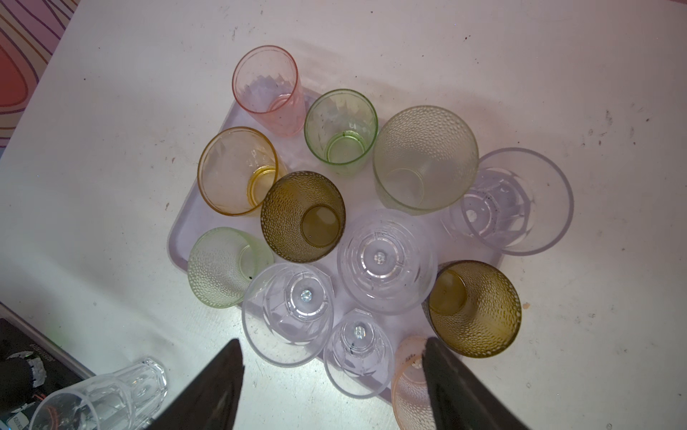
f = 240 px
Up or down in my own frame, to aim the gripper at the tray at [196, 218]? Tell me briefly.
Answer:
The gripper should go down.
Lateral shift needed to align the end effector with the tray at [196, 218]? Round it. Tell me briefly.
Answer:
About 19 cm to the left, I think.
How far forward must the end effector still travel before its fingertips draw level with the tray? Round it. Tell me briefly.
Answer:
24 cm.
